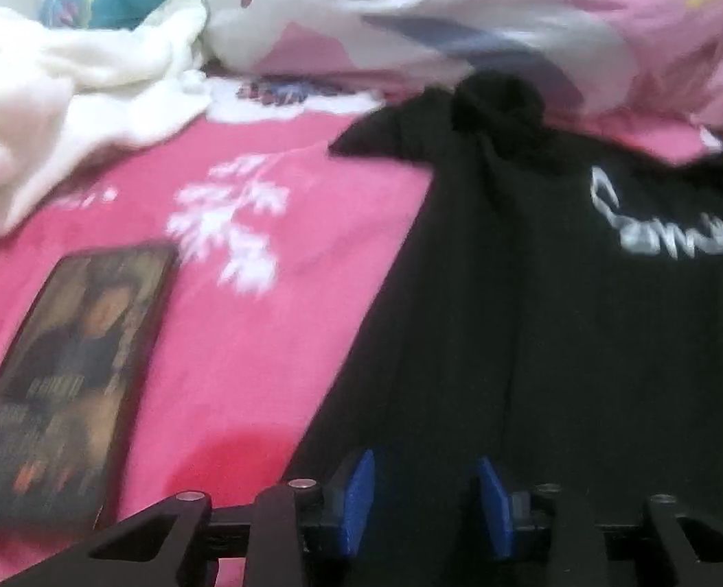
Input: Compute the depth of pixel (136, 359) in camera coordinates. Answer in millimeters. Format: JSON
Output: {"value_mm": 189}
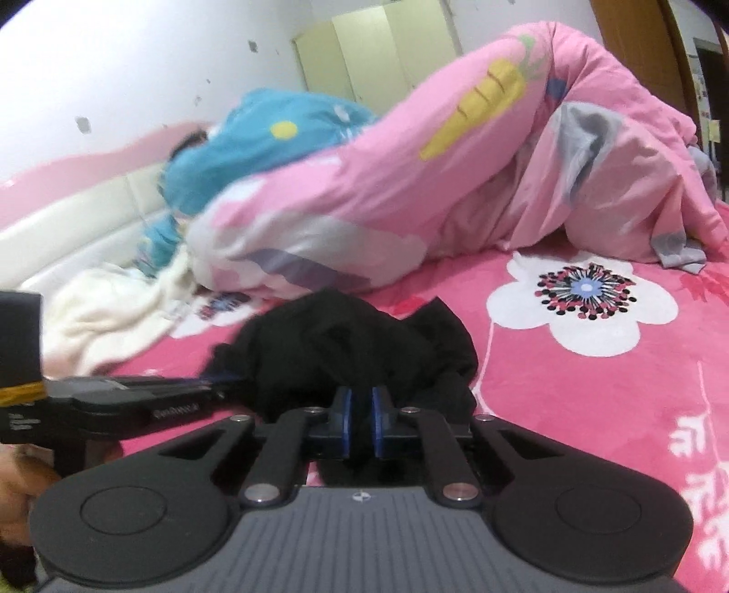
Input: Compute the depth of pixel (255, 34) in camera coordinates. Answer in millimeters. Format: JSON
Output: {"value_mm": 1492}
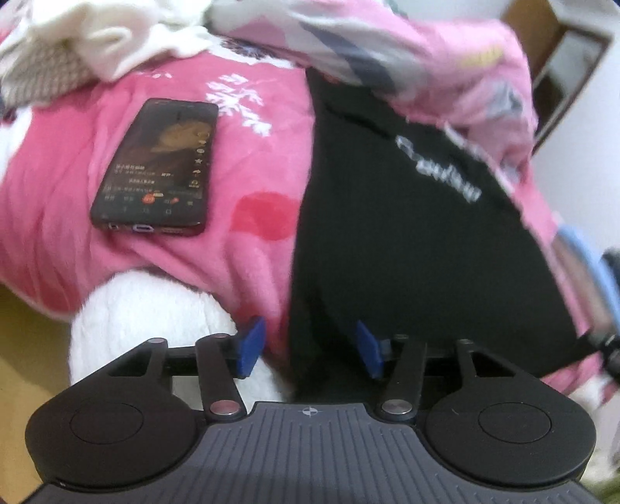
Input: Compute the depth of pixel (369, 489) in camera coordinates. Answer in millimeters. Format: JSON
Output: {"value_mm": 38}
